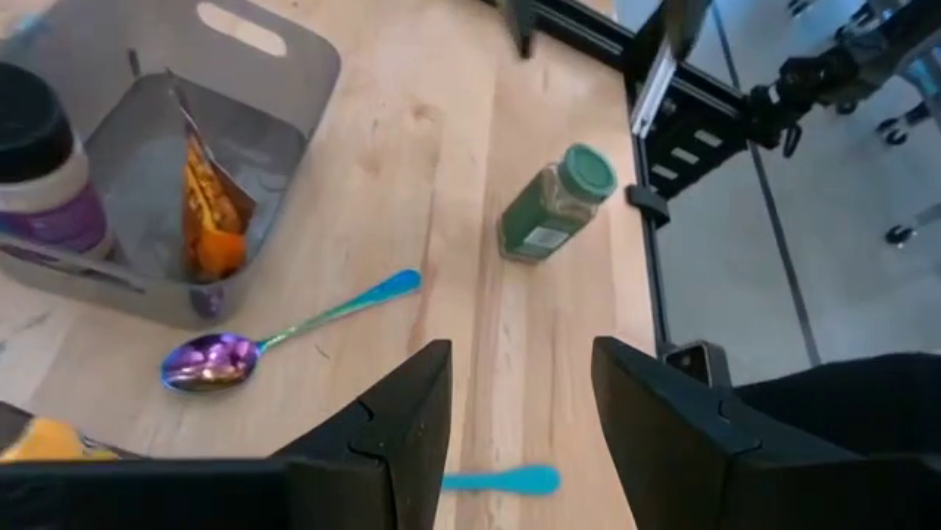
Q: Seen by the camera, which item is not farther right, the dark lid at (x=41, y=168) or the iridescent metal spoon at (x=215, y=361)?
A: the dark lid
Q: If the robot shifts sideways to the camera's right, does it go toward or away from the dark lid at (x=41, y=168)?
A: away from
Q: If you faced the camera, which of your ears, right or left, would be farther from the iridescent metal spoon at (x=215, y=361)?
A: left
